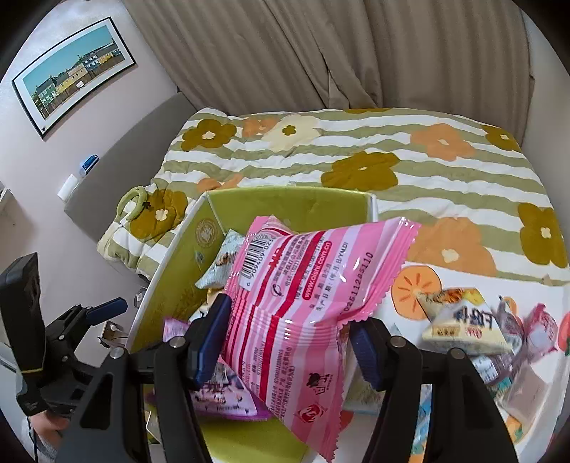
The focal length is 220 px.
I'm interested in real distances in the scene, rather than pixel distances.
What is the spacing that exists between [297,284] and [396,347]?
0.172ft

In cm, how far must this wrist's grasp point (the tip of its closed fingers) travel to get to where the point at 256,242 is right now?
4.1

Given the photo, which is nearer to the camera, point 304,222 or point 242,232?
point 304,222

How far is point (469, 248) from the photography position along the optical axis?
45.0 cm

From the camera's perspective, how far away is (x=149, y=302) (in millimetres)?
255

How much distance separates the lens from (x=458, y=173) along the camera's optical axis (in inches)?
22.92

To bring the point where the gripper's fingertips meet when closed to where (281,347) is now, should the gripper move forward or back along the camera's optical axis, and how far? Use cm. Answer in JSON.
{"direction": "back", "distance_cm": 4.2}

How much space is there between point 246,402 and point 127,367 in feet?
0.395

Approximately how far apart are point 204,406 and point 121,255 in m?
0.928

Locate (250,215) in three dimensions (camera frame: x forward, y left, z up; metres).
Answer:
(0.348, 0.055, 0.044)

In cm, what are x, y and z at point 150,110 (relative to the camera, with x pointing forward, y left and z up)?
(105.3, 90.1, 88.4)

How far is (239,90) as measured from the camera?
1.195 meters

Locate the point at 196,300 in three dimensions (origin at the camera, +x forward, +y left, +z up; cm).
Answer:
(33.5, 14.7, -9.4)

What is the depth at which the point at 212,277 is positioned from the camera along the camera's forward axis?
0.293 m

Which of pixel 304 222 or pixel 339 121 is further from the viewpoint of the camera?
pixel 339 121

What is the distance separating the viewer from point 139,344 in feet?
0.756

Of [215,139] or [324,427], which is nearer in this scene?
[324,427]

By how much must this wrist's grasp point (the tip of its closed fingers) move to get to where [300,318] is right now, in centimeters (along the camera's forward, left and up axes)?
(-4.0, -0.6, 0.5)

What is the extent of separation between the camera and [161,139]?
44.57 inches

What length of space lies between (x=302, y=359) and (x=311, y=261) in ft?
0.148

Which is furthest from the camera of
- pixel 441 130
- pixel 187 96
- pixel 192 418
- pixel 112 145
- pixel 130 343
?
pixel 187 96

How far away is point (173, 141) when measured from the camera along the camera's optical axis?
3.583 ft

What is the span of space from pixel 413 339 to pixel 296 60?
1.350m

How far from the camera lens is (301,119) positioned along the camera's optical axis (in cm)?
99.5

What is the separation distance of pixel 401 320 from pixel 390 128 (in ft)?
2.921

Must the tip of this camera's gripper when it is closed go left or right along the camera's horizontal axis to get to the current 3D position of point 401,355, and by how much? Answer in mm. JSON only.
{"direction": "right", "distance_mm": 43}

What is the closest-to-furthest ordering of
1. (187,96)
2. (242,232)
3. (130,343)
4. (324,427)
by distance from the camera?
(324,427), (130,343), (242,232), (187,96)
